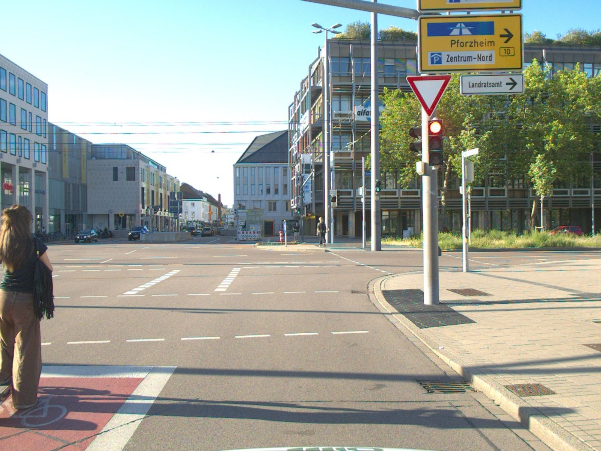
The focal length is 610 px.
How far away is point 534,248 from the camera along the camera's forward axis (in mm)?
29754

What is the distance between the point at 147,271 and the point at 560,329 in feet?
45.1

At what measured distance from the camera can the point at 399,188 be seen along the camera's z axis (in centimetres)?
6652

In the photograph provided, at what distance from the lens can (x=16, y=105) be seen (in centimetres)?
7556

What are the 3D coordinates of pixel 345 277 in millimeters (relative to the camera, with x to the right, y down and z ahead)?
(1202, 1357, 16421)

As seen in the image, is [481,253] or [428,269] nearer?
[428,269]

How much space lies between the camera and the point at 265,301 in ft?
38.1

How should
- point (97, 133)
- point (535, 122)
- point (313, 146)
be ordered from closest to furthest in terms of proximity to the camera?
point (97, 133) → point (535, 122) → point (313, 146)

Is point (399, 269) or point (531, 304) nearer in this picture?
point (531, 304)

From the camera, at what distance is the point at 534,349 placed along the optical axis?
7095 mm

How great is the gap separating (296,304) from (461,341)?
402cm

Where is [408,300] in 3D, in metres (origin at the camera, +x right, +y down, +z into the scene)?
(2.07, 1.38, 11.66)

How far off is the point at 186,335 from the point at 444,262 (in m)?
16.0

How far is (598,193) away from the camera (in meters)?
69.2

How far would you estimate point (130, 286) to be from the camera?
14.3 metres

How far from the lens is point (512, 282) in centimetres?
1448

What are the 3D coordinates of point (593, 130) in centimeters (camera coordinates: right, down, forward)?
(3405, -1049, 7029)

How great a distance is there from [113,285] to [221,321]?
634 centimetres

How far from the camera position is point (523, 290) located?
13000 mm

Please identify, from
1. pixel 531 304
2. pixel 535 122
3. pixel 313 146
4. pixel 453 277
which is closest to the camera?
pixel 531 304

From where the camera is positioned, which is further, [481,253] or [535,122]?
[535,122]

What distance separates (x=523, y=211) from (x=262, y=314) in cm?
6816

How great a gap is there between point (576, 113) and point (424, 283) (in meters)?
56.1
